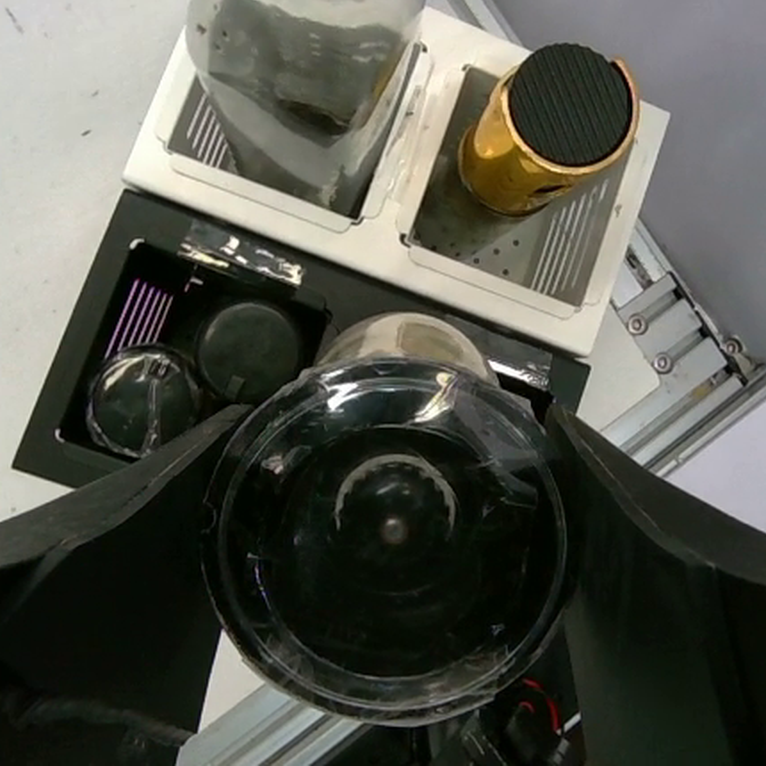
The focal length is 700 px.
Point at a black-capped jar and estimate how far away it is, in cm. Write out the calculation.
Location: (252, 348)
Opposite edges: (205, 381), (290, 319)
Size in the image = √((290 − 205)² + (381 − 319)²) = 105 px
Real size ≈ 3.7 cm
Distance = focal length × real size ÷ size in the image = 700 × 3.7 ÷ 105 = 24.7 cm
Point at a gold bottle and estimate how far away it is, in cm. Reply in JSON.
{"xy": [551, 125], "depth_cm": 20.4}
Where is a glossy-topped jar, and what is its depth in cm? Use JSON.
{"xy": [136, 401], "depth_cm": 24.6}
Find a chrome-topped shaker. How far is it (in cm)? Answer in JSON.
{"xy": [394, 535], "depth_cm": 10.9}
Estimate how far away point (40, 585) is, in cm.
6.7
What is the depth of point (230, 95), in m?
0.19
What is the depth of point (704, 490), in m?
0.42
